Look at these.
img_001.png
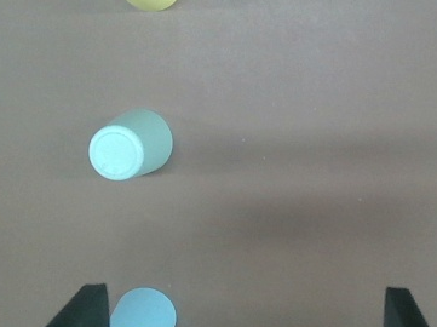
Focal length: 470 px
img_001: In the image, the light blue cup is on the left.
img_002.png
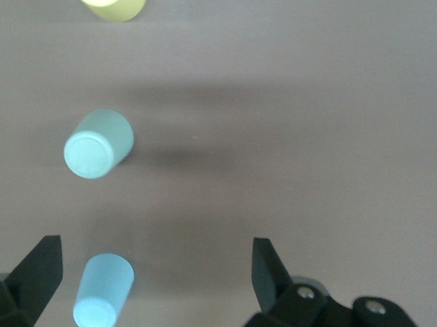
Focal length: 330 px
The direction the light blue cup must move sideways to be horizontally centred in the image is right.
